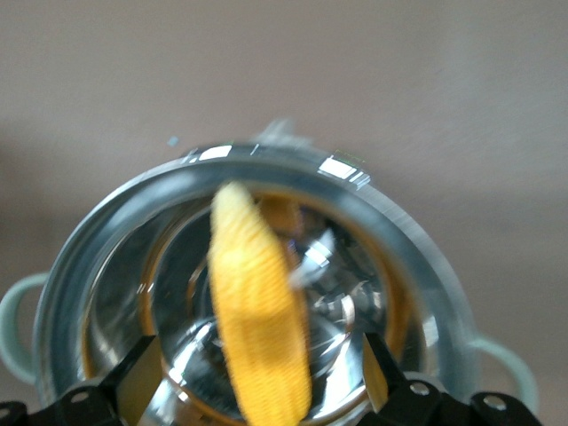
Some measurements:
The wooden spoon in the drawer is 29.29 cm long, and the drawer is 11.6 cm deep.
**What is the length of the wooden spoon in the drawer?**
29.29 cm

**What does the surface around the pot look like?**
It is a plain, smooth-looking surface in a dull beige or greyish-brown colour.

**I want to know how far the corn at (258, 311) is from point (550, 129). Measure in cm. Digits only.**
26.8

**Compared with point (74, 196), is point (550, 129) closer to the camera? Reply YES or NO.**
YES

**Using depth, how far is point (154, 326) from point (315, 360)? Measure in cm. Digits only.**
11.9

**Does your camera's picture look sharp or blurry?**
The picture looks blurry and out of focus.

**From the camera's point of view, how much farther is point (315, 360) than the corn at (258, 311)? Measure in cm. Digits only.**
5.0

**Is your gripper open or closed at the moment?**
My gripper is open, with its two jaws spread apart.

